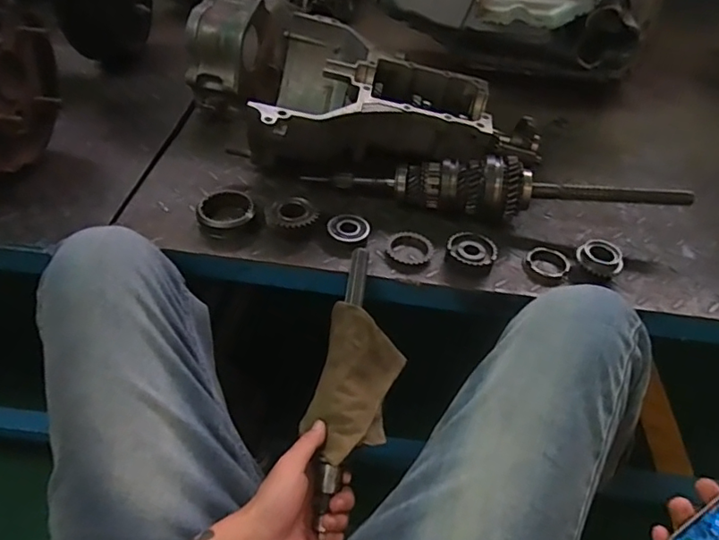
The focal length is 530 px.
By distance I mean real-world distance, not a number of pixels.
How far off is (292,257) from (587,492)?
378 millimetres

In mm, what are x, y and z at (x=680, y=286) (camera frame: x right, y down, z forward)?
(377, 19, 624)

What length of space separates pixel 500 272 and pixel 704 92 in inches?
30.96

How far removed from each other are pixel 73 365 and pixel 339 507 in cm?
27.8

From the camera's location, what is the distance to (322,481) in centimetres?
51.8

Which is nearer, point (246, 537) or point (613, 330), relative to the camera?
point (246, 537)

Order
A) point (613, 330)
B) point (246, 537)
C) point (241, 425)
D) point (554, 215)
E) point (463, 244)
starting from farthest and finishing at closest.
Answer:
point (241, 425)
point (554, 215)
point (463, 244)
point (613, 330)
point (246, 537)

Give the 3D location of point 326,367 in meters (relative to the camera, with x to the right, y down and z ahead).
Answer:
(-0.034, 0.103, 0.558)

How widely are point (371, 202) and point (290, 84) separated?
262mm

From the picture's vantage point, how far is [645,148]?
2.829 feet

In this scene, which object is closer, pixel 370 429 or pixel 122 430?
pixel 122 430

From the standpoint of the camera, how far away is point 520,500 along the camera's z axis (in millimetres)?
436

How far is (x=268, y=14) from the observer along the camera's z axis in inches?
31.33

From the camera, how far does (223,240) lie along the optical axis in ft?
2.105

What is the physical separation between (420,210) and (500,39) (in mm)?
406

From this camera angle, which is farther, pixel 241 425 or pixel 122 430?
pixel 241 425

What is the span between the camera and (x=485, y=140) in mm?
679

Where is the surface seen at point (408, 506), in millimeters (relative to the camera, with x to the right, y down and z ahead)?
(45, 217, 488)

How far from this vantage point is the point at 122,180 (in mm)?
707

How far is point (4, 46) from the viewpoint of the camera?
23.52 inches

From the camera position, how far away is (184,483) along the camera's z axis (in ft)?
1.535

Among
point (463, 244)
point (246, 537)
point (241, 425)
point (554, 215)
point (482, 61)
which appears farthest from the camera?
point (482, 61)

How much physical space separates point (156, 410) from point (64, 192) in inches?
14.99
